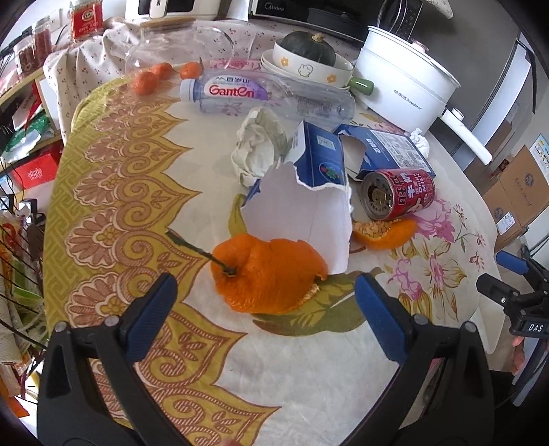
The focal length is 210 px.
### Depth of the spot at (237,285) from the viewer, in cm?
11.4 cm, roughly.

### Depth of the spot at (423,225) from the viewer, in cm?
21.0 cm, roughly.

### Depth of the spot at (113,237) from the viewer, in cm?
13.6 cm, roughly.

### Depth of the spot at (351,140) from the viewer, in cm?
23.4 cm, roughly.

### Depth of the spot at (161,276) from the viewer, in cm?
9.6 cm, roughly.

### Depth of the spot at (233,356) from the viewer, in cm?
11.2 cm, roughly.

